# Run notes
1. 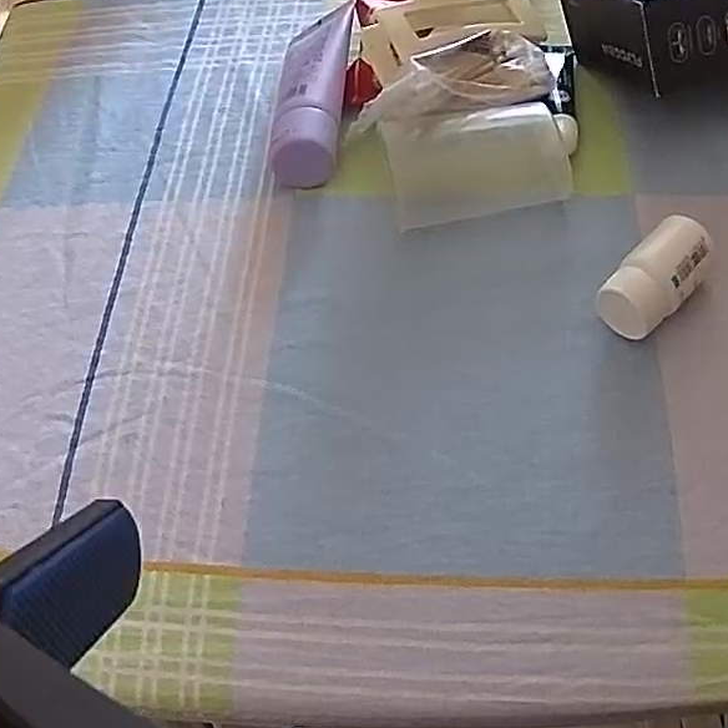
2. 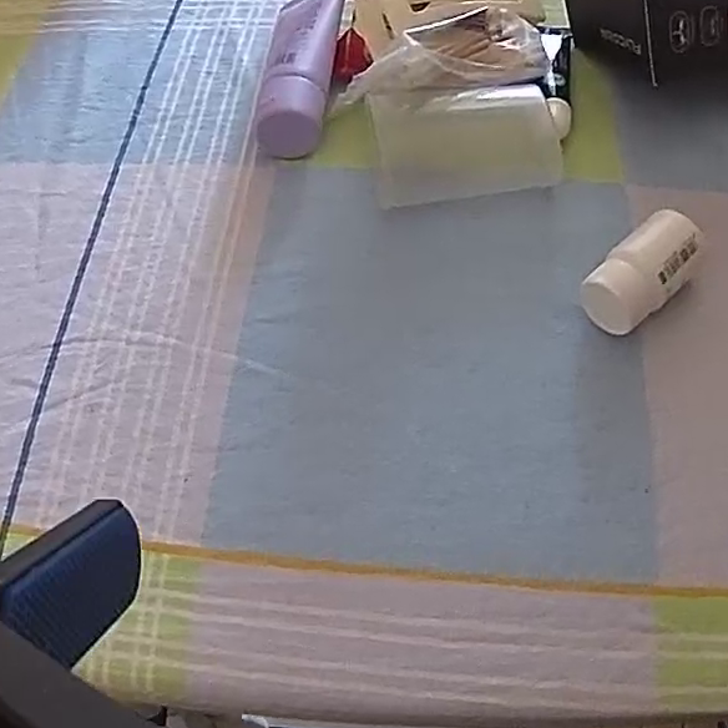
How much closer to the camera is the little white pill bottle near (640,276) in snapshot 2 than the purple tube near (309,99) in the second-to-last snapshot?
0.072m.

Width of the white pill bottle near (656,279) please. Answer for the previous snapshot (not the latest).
0.028m.

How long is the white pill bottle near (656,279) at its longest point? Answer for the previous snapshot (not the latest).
0.053m.

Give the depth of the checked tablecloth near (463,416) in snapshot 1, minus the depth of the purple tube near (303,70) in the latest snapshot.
-0.054m.

